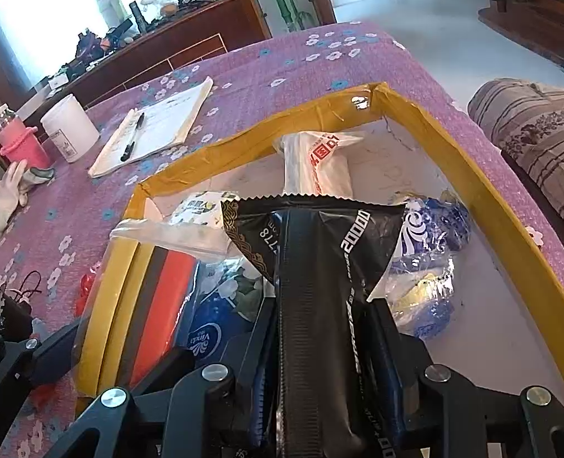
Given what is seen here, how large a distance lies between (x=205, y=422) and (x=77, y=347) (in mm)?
110

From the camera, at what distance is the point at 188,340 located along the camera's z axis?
0.160 m

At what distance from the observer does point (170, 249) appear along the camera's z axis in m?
0.158

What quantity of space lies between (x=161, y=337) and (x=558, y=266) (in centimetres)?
20.3

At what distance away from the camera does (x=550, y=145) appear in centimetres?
43.5

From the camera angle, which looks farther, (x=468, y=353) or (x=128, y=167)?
(x=128, y=167)

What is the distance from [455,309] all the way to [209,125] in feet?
1.203

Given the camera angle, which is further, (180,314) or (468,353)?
(180,314)

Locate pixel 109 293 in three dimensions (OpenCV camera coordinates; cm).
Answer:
(-8.2, 3.1, 14.6)

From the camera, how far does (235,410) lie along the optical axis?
0.241 feet

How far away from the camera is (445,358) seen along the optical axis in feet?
0.409

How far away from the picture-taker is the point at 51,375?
0.122m

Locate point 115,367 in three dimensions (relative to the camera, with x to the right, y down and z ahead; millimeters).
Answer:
(-76, 62, 132)

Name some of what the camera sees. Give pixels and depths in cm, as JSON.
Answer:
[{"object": "black pouch", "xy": [317, 279], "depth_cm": 10.5}]

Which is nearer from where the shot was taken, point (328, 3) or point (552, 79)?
point (328, 3)

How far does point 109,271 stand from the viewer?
15.1 cm

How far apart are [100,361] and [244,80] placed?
45.3cm

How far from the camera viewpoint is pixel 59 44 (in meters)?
1.160
